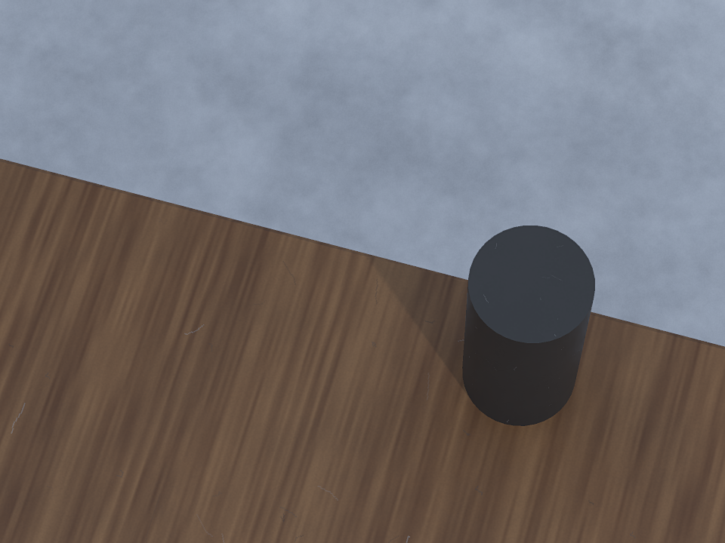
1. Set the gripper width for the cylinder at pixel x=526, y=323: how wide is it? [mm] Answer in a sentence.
The cylinder at pixel x=526, y=323 is approximately 40 millimeters in width.
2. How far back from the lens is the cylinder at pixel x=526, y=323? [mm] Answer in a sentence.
Seen from the camera, the cylinder at pixel x=526, y=323 lies at a depth of 691 millimeters.
